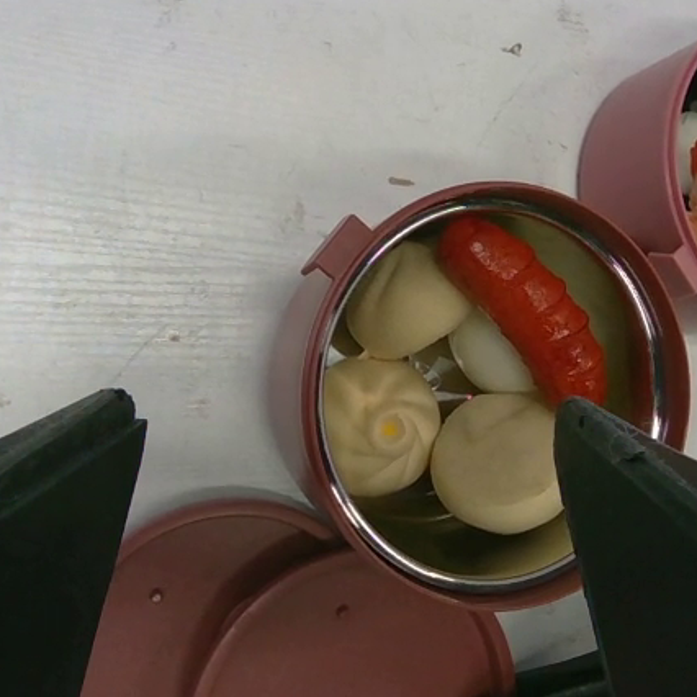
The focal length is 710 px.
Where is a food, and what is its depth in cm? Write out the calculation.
Location: (378, 398)
Endpoints: (381, 360), (381, 494)
Size in pixels = 494 - 360 = 134 px
True size ≈ 5.4 cm
Distance from the camera = focal length · true size / size in pixels = 710 · 5.4 / 134 = 28.6 cm
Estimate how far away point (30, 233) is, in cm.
28.0
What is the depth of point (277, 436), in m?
0.308
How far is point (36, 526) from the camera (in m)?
0.103
